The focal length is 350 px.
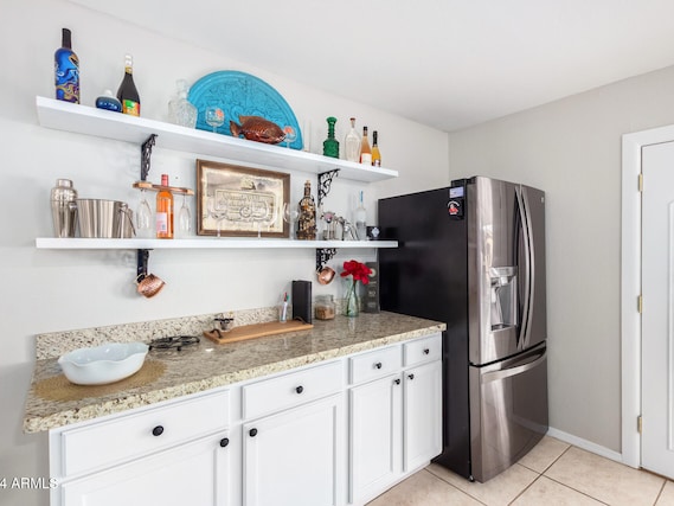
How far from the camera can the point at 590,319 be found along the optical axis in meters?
2.30

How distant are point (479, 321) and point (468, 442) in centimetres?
72

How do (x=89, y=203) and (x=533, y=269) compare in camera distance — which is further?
(x=533, y=269)

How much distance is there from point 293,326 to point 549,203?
79.3 inches

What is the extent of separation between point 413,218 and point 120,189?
166cm

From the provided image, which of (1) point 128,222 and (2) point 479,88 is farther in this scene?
(2) point 479,88

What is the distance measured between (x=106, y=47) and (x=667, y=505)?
3.58 meters

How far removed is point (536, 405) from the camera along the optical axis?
233 centimetres

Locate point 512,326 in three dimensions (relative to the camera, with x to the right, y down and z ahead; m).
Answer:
(1.10, 0.46, 2.16)

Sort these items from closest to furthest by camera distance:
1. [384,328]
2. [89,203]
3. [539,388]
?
1. [89,203]
2. [384,328]
3. [539,388]

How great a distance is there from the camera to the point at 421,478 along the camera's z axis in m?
2.09

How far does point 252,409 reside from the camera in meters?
1.40

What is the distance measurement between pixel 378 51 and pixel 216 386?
1798 millimetres

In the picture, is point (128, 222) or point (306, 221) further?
point (306, 221)

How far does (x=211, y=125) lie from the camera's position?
1.77 m

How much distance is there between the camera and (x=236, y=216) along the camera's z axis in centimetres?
198

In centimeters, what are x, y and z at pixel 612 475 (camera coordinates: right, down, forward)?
(165, 133, 204)

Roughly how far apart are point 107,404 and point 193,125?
123 centimetres

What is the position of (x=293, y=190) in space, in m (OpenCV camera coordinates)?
(-0.27, -0.39, 2.22)

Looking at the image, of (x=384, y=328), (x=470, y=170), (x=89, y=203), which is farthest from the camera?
(x=470, y=170)

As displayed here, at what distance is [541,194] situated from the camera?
2447mm

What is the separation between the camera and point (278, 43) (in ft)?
6.04

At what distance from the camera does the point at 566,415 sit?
2418 millimetres
